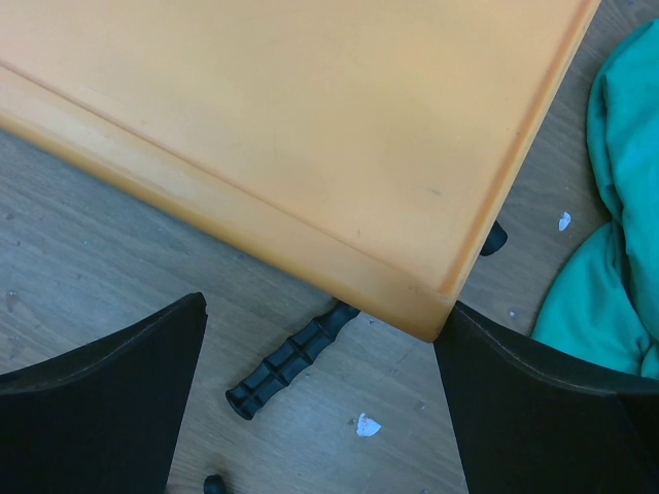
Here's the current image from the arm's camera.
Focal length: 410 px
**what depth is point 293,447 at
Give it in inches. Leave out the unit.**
10.4

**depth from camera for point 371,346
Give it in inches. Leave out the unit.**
10.6

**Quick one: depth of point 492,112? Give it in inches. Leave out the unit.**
4.9

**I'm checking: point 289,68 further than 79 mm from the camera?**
Yes.

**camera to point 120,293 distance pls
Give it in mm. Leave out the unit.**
249

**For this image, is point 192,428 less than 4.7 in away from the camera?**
No.

